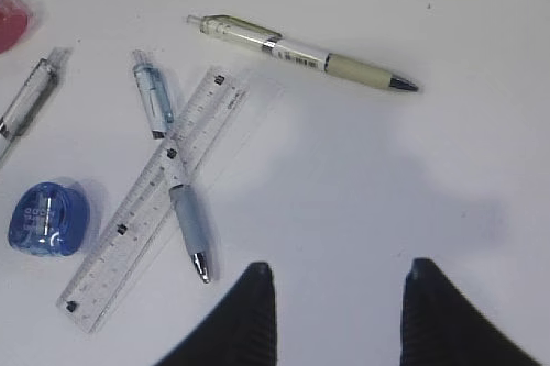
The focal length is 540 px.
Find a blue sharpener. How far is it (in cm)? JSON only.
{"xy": [48, 218], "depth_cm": 29.7}
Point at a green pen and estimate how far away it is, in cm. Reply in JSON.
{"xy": [304, 55], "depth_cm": 31.4}
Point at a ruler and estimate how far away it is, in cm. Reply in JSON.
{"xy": [151, 199], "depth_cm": 30.6}
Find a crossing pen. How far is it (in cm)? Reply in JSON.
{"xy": [172, 178], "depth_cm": 30.1}
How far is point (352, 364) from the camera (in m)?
0.271
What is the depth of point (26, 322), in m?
0.301
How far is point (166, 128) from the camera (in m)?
0.313
